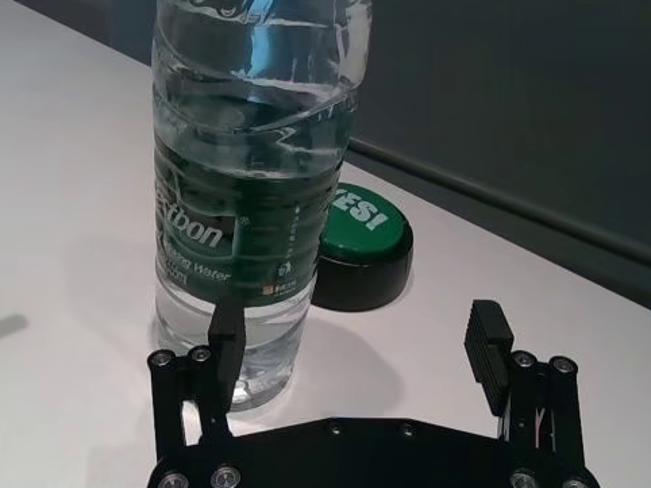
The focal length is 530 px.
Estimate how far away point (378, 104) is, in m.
0.78
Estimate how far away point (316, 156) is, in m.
0.16
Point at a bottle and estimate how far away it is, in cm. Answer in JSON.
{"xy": [262, 31], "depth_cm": 13.6}
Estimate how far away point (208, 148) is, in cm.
15.0
